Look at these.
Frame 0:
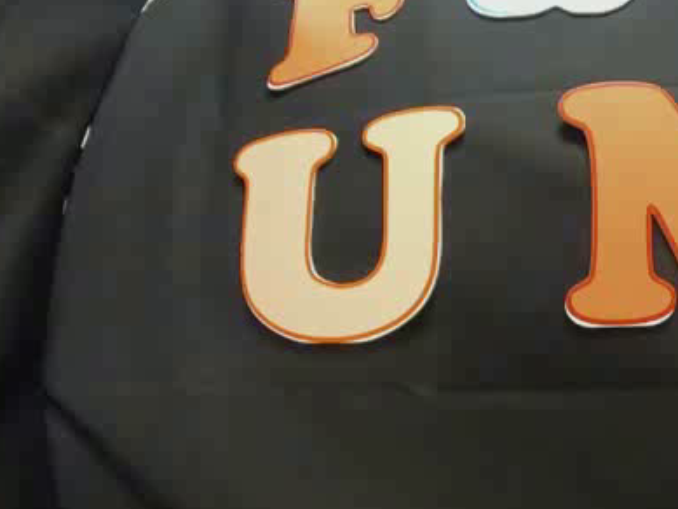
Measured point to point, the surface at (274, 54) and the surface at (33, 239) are 48 cm apart.
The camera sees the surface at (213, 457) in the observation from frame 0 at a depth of 63 cm.
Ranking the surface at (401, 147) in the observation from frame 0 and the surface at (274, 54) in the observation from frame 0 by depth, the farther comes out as the surface at (274, 54) in the observation from frame 0.
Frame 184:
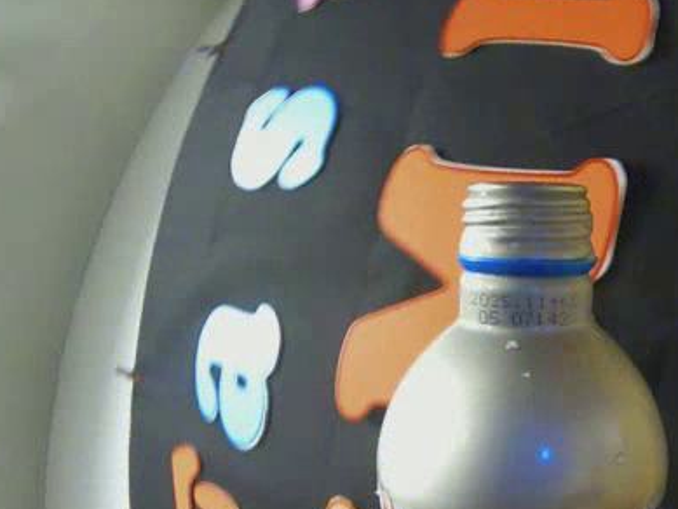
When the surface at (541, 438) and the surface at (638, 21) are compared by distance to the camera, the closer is the surface at (541, 438).
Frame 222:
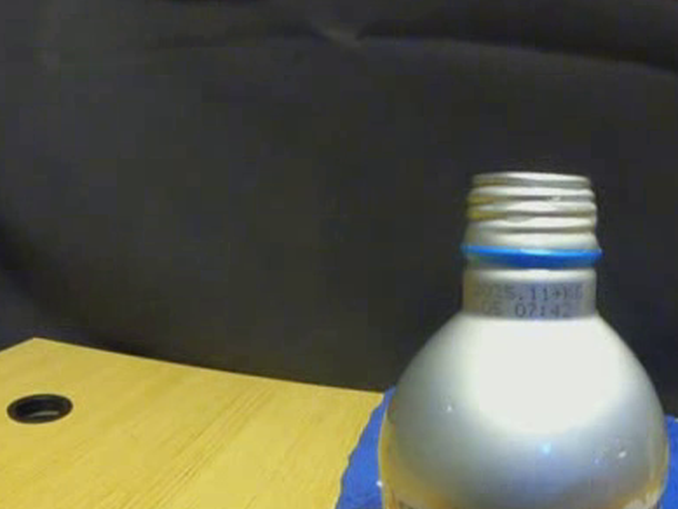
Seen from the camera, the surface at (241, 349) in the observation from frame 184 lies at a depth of 80 cm.
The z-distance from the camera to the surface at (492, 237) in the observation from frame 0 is 57 cm.
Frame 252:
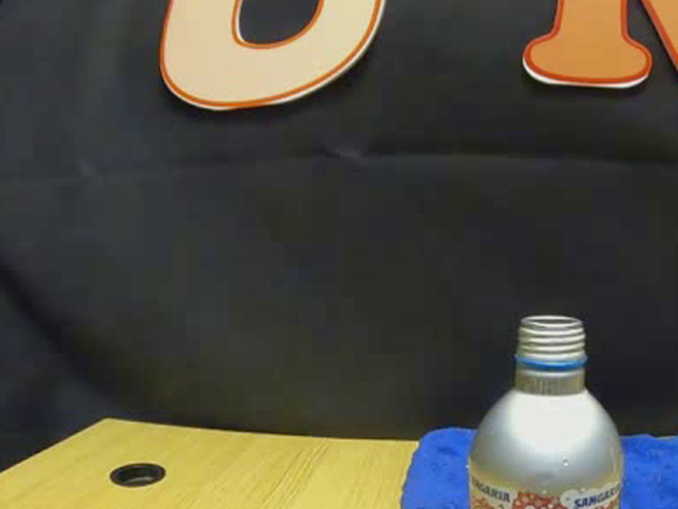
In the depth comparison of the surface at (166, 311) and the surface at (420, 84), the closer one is the surface at (420, 84).
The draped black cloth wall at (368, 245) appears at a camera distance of 50 cm.
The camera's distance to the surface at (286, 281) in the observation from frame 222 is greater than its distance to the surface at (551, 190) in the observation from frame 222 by 33 cm.
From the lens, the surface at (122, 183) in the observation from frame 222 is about 44 cm away.
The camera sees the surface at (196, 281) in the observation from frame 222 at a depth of 44 cm.
